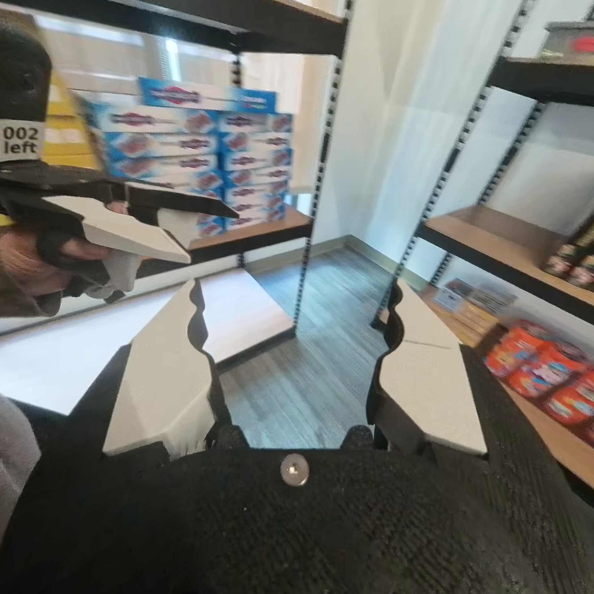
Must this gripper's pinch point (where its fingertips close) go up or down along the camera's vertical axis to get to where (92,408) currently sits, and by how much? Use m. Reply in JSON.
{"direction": "down", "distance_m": 0.043}

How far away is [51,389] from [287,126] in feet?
4.042

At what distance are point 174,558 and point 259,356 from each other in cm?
124.2

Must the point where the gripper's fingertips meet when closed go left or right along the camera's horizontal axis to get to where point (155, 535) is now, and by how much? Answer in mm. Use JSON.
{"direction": "left", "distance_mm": 23}

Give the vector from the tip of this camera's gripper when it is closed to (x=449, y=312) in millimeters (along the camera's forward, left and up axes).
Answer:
(1133, -790, -94)

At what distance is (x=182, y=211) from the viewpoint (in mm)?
238

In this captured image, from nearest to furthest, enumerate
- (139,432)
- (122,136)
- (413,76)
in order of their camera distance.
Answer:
(139,432) < (122,136) < (413,76)

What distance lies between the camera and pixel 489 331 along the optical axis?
4.565 ft

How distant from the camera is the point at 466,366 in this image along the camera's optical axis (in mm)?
77

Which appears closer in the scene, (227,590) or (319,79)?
(227,590)

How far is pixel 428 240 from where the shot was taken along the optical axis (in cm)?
108.1

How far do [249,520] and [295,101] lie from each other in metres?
1.615

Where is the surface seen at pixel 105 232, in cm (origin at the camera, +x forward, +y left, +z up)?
(15.1, 11.6, 3.9)

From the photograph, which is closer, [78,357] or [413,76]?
[78,357]

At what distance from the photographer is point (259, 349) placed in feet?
4.156

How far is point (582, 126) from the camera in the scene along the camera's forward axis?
3.420ft

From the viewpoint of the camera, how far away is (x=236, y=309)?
1349 millimetres

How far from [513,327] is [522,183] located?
727mm

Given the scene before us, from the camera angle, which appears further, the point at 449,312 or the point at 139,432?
the point at 449,312

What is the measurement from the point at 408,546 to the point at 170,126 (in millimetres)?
726

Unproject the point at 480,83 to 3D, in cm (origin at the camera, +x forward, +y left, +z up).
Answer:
(124.7, -91.9, 106.7)

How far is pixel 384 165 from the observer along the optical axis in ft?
5.810

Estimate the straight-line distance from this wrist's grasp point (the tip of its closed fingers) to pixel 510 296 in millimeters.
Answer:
1552

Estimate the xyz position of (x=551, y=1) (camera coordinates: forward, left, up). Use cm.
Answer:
(101.5, -103.6, 120.5)

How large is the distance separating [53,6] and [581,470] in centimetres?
223.9

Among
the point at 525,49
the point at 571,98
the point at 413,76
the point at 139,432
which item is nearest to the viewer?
the point at 139,432

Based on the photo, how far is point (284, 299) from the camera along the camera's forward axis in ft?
5.240
